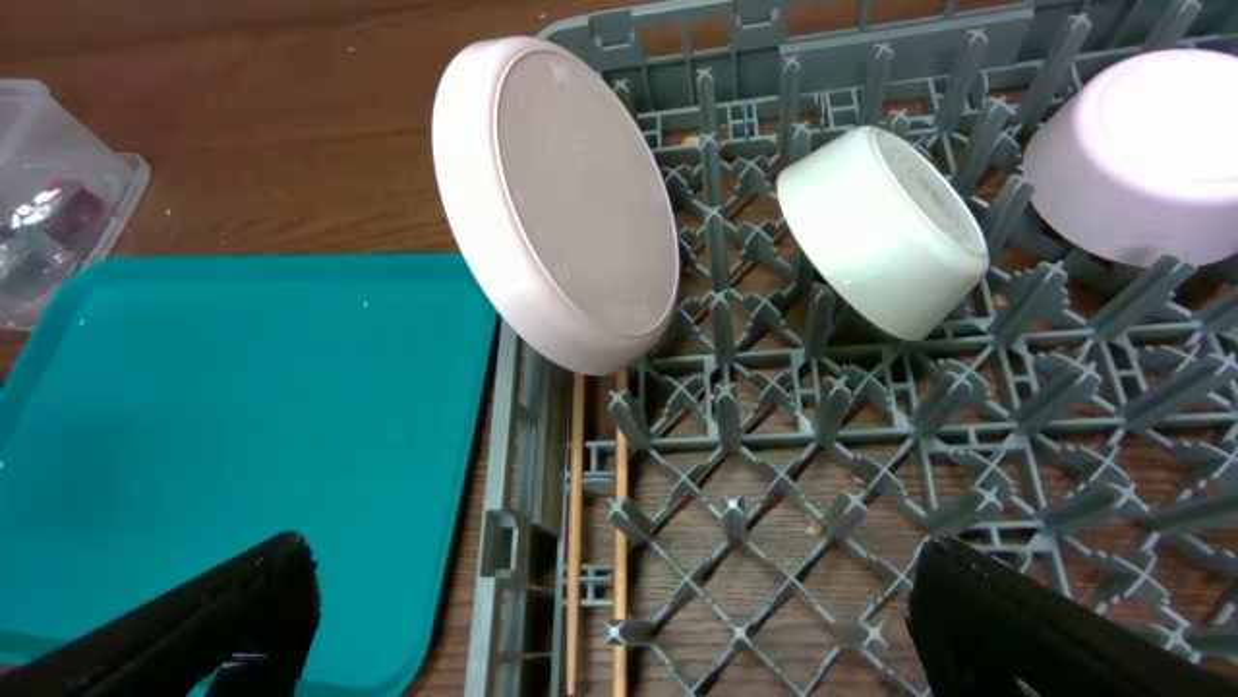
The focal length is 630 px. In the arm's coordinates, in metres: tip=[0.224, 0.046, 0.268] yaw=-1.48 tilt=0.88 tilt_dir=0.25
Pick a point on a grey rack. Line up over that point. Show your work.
Grey rack: pixel (1072, 370)
Where the gripper would land: (707, 620)
Gap right in the image ≈ 0.183 m
Gap up in the image ≈ 0.109 m
Image right, in the arm's axes = (cos(yaw), sin(yaw)) = (cos(-1.48), sin(-1.48)) = (0.091, -0.996)
Image up, in the arm's axes = (-sin(yaw), cos(yaw)) = (0.996, 0.091)
Move = gap right * image right + gap up * image up = 0.183 * (0.091, -0.996) + 0.109 * (0.996, 0.091) = (0.125, -0.172) m
New position = tip + move = (0.224, 0.046) + (0.125, -0.172) = (0.349, -0.126) m
Length of the move = sqrt(0.125^2 + (-0.172)^2) = 0.213 m
Lined up to begin with (within 0.02 m)? 0.213 >= 0.02, so no
